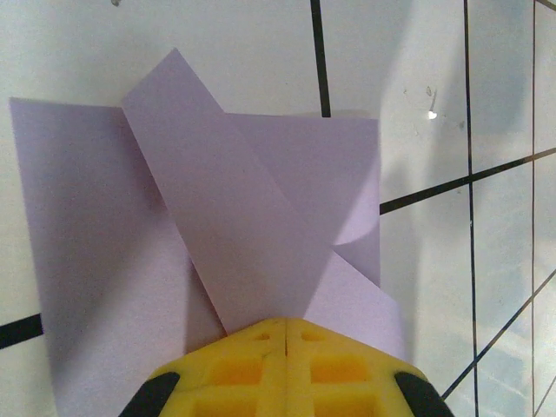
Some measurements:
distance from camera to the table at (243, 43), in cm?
8.4 cm.
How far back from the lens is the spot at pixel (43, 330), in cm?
6.1 cm.
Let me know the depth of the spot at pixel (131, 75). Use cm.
6.8 cm.
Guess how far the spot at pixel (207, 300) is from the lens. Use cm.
8.2 cm.
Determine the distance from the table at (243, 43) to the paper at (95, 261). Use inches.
2.4 in.
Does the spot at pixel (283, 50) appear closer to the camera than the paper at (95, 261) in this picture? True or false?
False.
